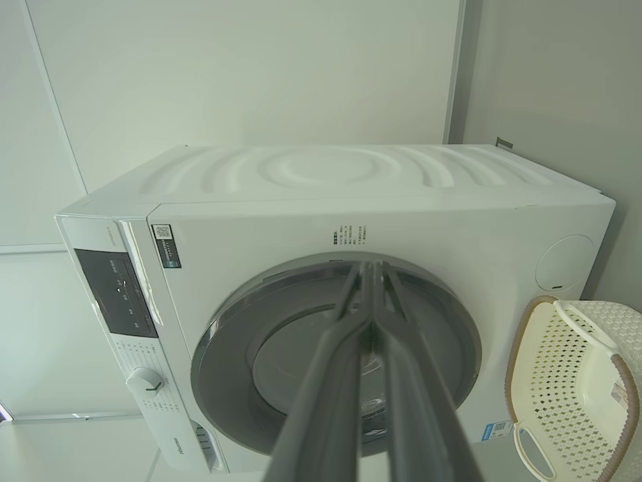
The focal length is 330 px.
Question: The spot at 326,173 vs the spot at 116,378, which is nearer the lens?
A. the spot at 326,173
B. the spot at 116,378
Answer: A.

Question: need distance the spot at 179,225 to the spot at 563,307
A. 92 cm
B. 52 cm
Answer: B.

Question: From where this photo was taken, how far away is the spot at 563,307?
A. 306 cm
B. 82 cm
C. 43 cm
D. 159 cm
Answer: C.

Question: Quick check: how far is the spot at 280,134 from the spot at 326,173?
A. 45 cm
B. 70 cm
Answer: A.

Question: Please report the distance between the lens and the spot at 81,308.
A. 81 cm
B. 114 cm
Answer: B.

